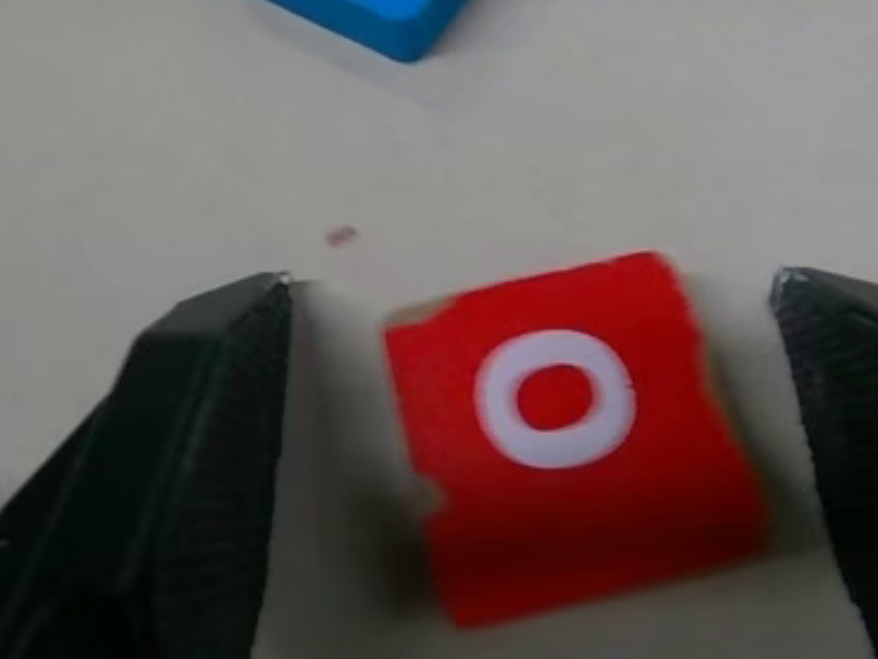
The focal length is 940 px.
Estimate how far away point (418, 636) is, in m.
0.086
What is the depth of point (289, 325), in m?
0.101
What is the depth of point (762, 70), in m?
0.116
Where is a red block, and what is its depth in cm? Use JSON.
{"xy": [559, 402], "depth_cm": 9.3}
